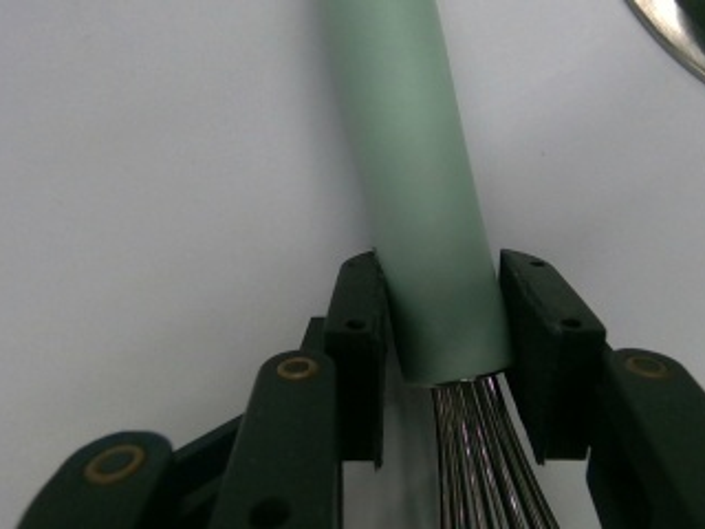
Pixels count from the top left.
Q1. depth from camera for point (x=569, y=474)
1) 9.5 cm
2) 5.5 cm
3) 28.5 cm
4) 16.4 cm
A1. 1

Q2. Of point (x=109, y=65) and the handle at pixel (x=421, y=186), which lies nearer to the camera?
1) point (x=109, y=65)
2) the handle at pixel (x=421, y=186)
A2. 2

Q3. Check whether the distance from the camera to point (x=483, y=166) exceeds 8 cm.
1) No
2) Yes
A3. 2

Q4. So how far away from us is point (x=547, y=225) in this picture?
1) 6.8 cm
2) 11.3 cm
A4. 2

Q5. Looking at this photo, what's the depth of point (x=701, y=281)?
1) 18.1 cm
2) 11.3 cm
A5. 2

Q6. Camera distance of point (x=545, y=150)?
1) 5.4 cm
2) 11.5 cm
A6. 2

